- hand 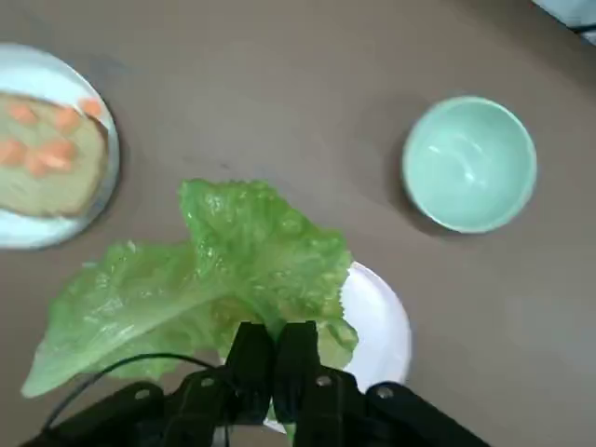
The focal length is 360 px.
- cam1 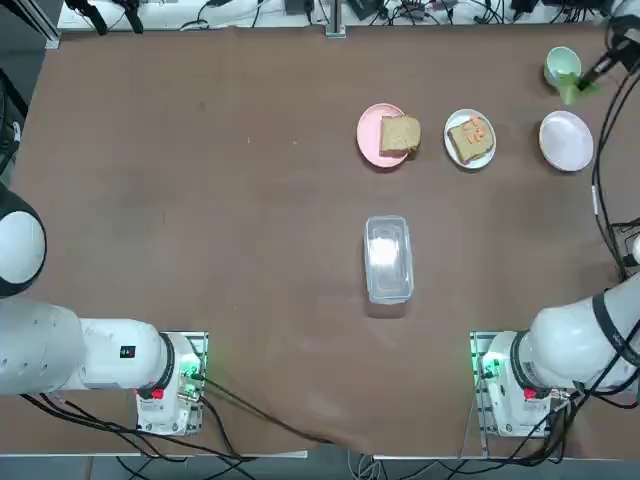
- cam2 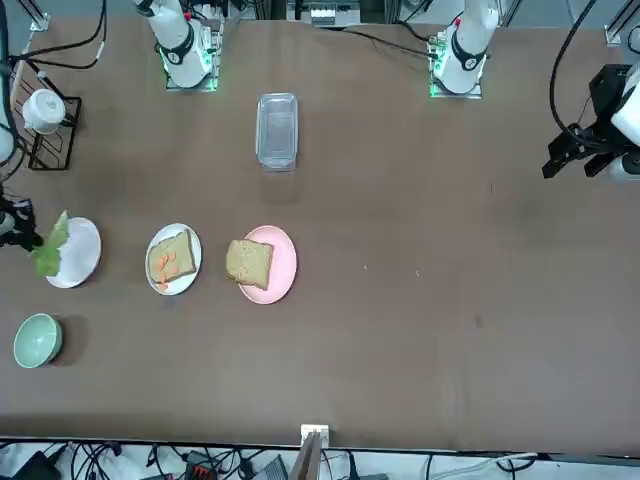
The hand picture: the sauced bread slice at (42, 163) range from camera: 33 centimetres
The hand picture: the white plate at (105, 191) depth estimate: 34 centimetres
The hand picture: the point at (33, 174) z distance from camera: 33 centimetres
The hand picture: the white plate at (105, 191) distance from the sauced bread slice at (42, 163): 6 centimetres
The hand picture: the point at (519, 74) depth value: 38 centimetres
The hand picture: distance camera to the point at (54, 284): 36 centimetres
